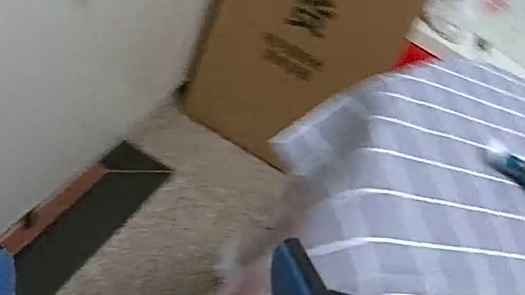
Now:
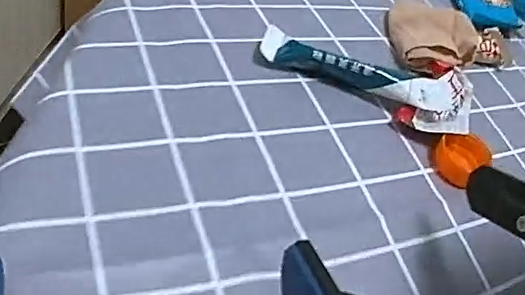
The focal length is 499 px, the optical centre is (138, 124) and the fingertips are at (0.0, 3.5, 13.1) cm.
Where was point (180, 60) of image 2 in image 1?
[442, 148]
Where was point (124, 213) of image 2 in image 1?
[438, 246]
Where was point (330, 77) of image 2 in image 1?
[523, 185]
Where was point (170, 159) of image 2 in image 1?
[454, 216]
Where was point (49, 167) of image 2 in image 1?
[390, 202]
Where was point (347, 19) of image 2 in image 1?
out of view
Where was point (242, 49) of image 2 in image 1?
[473, 150]
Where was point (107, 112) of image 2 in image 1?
[412, 173]
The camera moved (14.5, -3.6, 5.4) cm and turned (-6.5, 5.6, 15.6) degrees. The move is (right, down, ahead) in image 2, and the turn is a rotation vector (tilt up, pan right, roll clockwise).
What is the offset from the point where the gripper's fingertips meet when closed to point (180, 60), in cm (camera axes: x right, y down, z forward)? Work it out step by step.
Match in image 1: (442, 148)
Lens distortion: too large to triangulate
Estimated depth ≈ 25.0 cm
Right of the camera = (x - centre x) × depth / focal length = (180 - 138) × 25.0 / 499 = 2.1 cm
Down from the camera = (y - centre y) × depth / focal length = (60 - 124) × 25.0 / 499 = -3.2 cm
From the fingertips = (right, down, depth) - fingertips = (2.1, -3.2, 25.0) - (0.0, 3.5, 13.1) = (2.1, -6.7, 11.9) cm
Between the fingers? no
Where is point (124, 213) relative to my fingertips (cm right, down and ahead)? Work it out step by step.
Match in image 1: (438, 246)
Lens distortion: too large to triangulate
Estimated depth ≈ 18.5 cm
Right of the camera = (x - centre x) × depth / focal length = (124 - 138) × 18.5 / 499 = -0.5 cm
Down from the camera = (y - centre y) × depth / focal length = (213 - 124) × 18.5 / 499 = 3.3 cm
From the fingertips = (right, down, depth) - fingertips = (-0.5, 3.3, 18.5) - (0.0, 3.5, 13.1) = (-0.5, -0.2, 5.4) cm
Between the fingers? no
